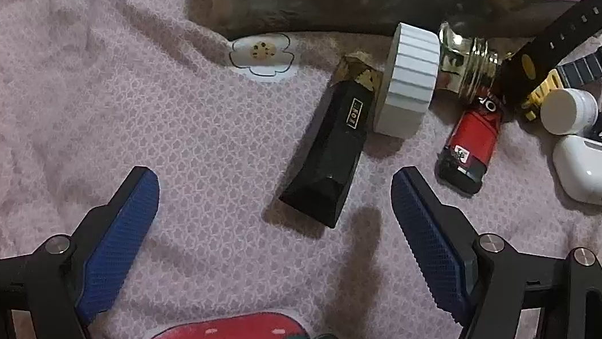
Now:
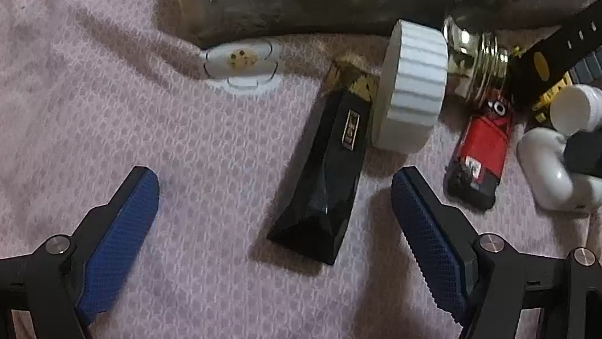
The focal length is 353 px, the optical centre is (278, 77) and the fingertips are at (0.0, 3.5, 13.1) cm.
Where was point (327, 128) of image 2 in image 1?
[334, 112]
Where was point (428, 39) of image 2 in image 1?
[424, 39]
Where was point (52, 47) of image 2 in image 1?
[93, 31]
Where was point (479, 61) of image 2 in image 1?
[470, 61]
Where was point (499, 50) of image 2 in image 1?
[489, 53]
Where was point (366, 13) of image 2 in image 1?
[373, 15]
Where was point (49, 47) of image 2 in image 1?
[89, 31]
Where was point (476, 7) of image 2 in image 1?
[474, 16]
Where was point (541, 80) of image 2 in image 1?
[528, 79]
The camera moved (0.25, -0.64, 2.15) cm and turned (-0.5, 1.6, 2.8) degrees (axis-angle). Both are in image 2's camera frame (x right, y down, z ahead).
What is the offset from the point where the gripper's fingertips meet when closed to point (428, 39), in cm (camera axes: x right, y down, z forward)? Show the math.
Same point in image 1: (424, 39)
Lens distortion: small
Corrected for the turn = (424, 39) rotated by (0.5, -1.6, -2.8) degrees = (411, 30)
Disparity in x = 411 - 428 = -17 px
Pixels from centre = 411 - 278 = 133 px
Depth = (focal length · move right - pixels from centre · move ahead) / disparity = (353 · 0.25 - 133 · 2.15) / (-17) = (88.25 - 285.95) / (-17) = -197.7 / (-17) = 11.6 cm
Right of the camera ≈ 5.3 cm
Down from the camera ≈ -1.3 cm
Offset = (right, down, depth) - fingertips = (5.3, -1.3, 11.6) - (0.0, 3.5, 13.1) = (5.3, -4.8, -1.5) cm
Between the fingers? no
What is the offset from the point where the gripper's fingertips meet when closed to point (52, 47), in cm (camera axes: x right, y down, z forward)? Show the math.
Same point in image 1: (93, 31)
Lens distortion: too large to triangulate
Depth ≈ 13.5 cm
Right of the camera ≈ -10.2 cm
Down from the camera ≈ -1.3 cm
Offset = (right, down, depth) - fingertips = (-10.2, -1.3, 13.5) - (0.0, 3.5, 13.1) = (-10.2, -4.8, 0.4) cm
Between the fingers? no
